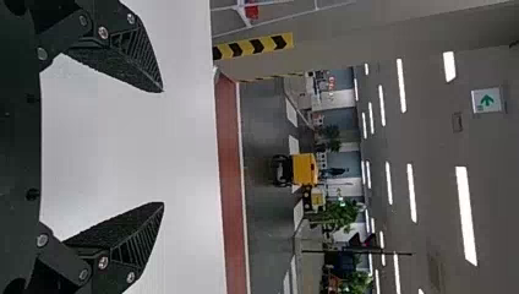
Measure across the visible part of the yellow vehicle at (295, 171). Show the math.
Real size ≈ 52.8 cm
Edge pixels: (295, 154), (295, 184)
Size in the image = 184 - 154 = 30 px
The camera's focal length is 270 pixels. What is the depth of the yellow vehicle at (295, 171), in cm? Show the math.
Distance = focal length · real size / size in the image = 270 · 52.8 / 30 = 475.2 cm
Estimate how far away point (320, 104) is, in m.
10.54
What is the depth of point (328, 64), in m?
2.65
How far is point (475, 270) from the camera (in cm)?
336.5
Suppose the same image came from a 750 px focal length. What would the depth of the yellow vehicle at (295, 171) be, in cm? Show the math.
Distance = focal length · real size / size in the image = 750 · 52.8 / 30 = 1320.0 cm
